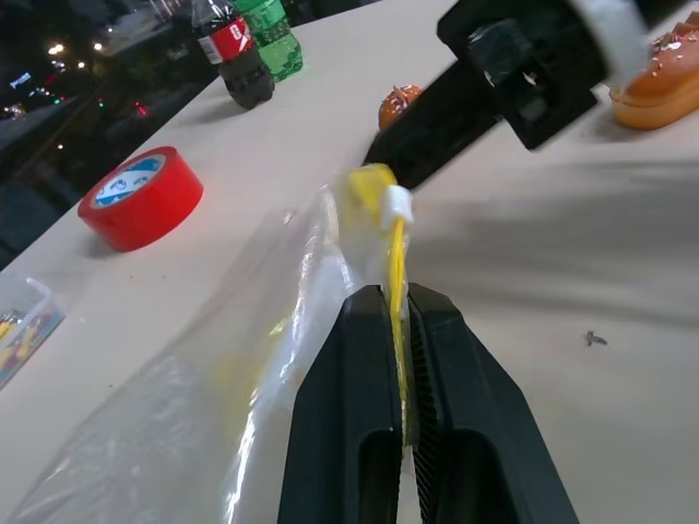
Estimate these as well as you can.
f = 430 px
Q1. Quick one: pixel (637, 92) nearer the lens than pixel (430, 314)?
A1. No

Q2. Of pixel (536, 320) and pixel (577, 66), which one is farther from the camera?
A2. Pixel (536, 320)

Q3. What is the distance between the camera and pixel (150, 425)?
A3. 8.8 inches

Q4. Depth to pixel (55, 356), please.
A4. 12.4 inches

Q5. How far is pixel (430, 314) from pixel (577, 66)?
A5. 3.8 inches

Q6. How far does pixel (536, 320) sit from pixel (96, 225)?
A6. 14.4 inches

